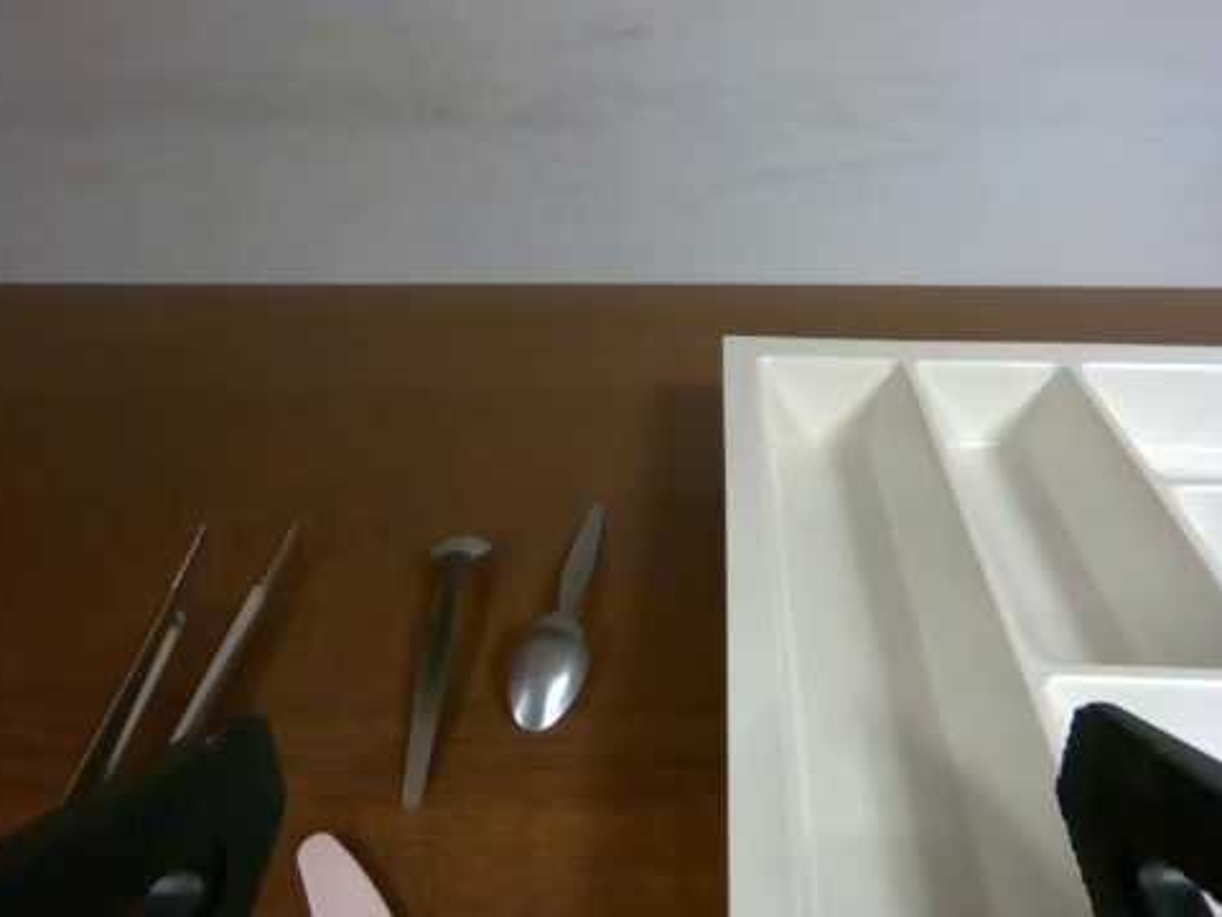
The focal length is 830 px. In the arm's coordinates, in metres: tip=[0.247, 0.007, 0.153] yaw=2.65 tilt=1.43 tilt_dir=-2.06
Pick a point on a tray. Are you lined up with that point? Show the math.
Tray: pixel (1034, 518)
Spot straight below the gripper: below the picture
Gap right in the picture ~ 0.173 m
Gap up in the picture ~ 0.254 m
Picture right, in the arm's axes = (cos(yaw), sin(yaw)) = (cos(2.65), sin(2.65)) = (-0.882, 0.472)
Picture up, in the arm's axes = (-sin(yaw), cos(yaw)) = (-0.472, -0.882)
Move = gap right * picture right + gap up * picture up = 0.173 * (-0.882, 0.472) + 0.254 * (-0.472, -0.882) = (-0.272, -0.142) m
Goal = tip + move = (0.247, 0.007) + (-0.272, -0.142) = (-0.025, -0.135) m
Distance to move = sqrt((-0.272)**2 + (-0.142)**2) = 0.307 m
Lined up (within 0.02 m)? 0.307 >= 0.02, so no
